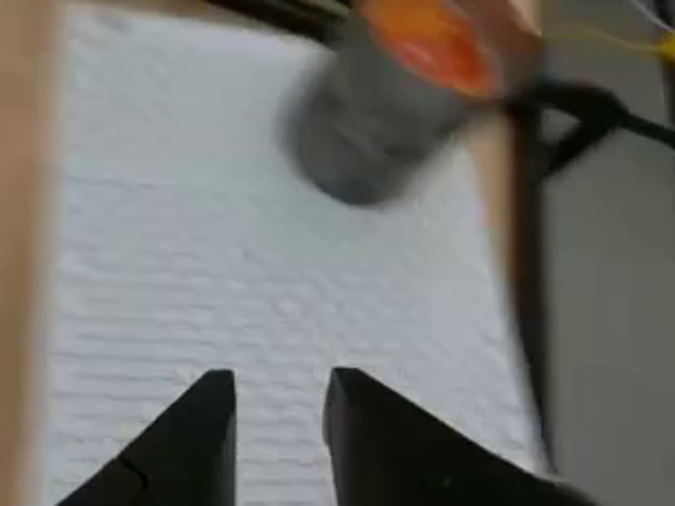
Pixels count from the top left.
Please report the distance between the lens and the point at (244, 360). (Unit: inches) 17.4 in
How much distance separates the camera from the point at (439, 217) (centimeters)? 56.9 cm
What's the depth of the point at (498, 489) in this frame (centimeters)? 7.0 cm
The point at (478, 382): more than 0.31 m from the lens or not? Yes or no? yes
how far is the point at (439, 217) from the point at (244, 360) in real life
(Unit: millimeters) 207 mm
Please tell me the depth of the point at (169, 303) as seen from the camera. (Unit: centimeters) 43.9 cm
